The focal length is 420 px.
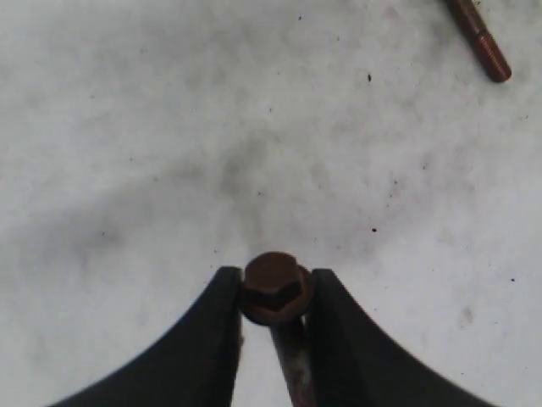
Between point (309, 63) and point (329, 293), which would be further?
point (309, 63)

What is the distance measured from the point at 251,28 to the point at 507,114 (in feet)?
0.46

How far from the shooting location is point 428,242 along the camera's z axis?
8.26 inches

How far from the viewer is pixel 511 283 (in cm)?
22.9

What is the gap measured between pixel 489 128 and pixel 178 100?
0.15 metres

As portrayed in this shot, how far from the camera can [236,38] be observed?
171 millimetres

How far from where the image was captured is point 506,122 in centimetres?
21.7

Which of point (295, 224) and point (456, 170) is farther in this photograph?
point (456, 170)

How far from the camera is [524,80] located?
218 mm

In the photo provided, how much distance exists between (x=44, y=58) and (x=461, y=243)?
0.671 ft

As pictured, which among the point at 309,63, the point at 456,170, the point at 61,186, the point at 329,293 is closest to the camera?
the point at 329,293

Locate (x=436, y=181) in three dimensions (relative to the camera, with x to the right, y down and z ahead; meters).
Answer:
(0.081, -0.002, 0.208)

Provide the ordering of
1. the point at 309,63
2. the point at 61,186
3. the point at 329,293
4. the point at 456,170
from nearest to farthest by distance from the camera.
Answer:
the point at 329,293, the point at 61,186, the point at 309,63, the point at 456,170

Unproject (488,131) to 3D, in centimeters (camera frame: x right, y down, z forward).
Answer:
(11.0, -2.7, 21.4)

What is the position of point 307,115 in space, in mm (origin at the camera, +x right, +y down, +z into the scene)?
(16, -31, 184)

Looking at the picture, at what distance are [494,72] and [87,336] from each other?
220mm

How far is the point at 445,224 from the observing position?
212mm

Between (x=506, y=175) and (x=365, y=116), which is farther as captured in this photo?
(x=506, y=175)

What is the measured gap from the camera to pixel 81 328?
6.48 inches

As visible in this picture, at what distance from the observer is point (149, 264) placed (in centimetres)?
17.0

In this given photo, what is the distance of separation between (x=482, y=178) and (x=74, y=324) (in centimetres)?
20.0

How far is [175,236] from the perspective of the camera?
17.2cm
